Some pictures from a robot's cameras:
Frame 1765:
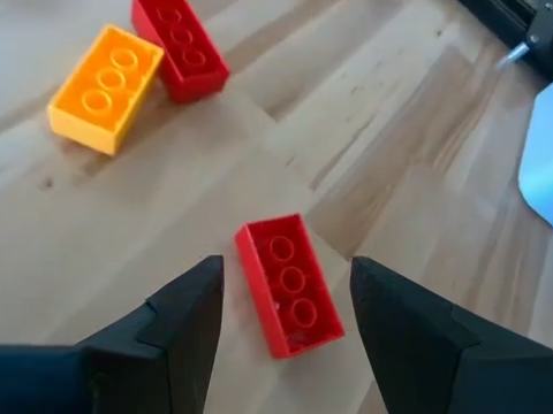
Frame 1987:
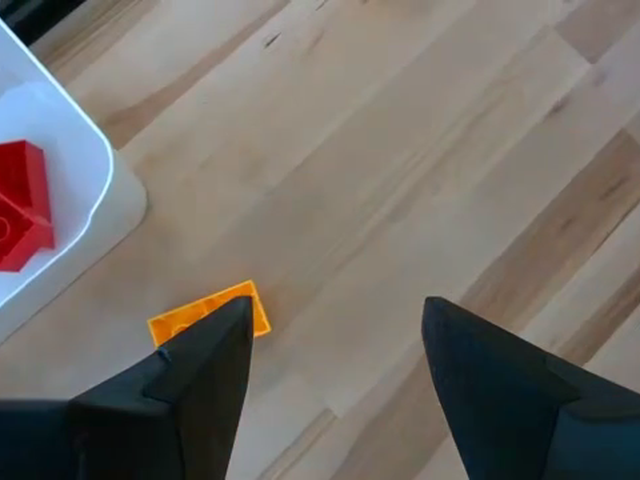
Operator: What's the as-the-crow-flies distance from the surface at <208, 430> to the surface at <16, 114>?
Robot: Roughly 293 millimeters
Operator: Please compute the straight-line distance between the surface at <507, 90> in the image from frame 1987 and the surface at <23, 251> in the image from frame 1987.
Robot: Roughly 317 millimeters
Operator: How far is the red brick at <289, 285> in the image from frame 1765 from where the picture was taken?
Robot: Roughly 183 millimeters
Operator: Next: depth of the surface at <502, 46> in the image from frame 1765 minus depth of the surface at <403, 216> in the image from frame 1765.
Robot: Roughly 171 millimeters
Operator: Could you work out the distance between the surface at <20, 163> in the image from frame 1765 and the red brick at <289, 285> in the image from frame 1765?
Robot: Roughly 141 millimeters
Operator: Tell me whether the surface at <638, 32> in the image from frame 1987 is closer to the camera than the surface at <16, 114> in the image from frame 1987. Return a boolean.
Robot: False
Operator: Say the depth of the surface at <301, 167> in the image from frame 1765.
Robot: Roughly 237 millimeters
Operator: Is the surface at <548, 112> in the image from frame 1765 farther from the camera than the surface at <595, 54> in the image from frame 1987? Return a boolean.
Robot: True
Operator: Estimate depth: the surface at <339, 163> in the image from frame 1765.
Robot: Roughly 252 millimeters
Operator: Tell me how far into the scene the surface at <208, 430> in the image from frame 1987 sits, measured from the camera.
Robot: Roughly 69 millimeters
